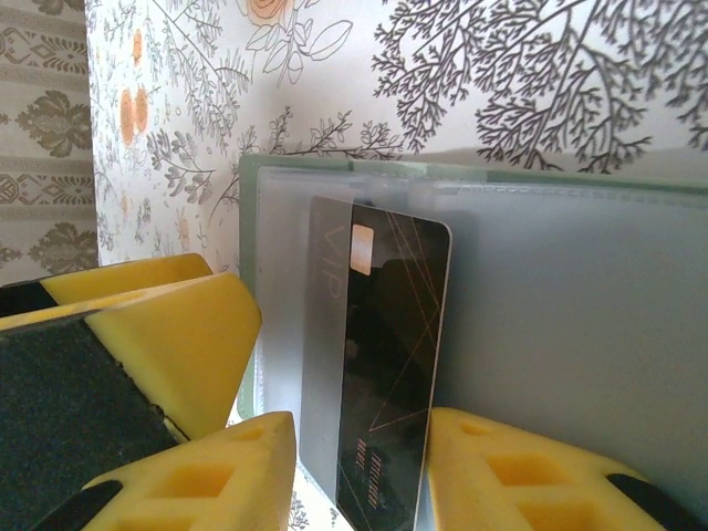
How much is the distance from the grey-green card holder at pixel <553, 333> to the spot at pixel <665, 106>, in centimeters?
3.9 cm.
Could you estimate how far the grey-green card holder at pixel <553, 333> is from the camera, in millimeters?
73 mm.
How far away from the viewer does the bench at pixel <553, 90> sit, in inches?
3.0 in.
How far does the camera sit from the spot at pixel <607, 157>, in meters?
0.071 m.
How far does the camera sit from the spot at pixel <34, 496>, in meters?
0.068 m.
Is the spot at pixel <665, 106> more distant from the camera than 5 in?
No.
